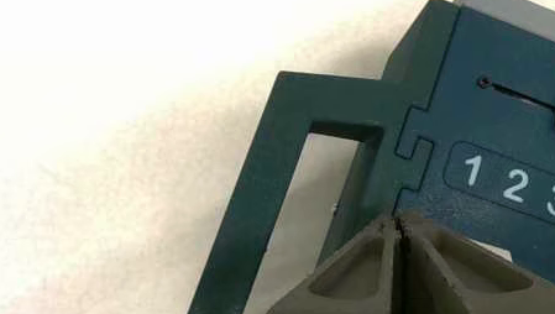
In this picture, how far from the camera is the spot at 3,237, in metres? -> 0.250 m.
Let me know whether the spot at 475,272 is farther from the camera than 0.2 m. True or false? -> False.
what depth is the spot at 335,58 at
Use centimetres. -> 25.3 cm.
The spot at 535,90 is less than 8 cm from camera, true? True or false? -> False.
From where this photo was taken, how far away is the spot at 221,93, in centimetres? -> 25.2 cm.
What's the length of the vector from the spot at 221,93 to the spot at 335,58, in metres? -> 0.055 m.
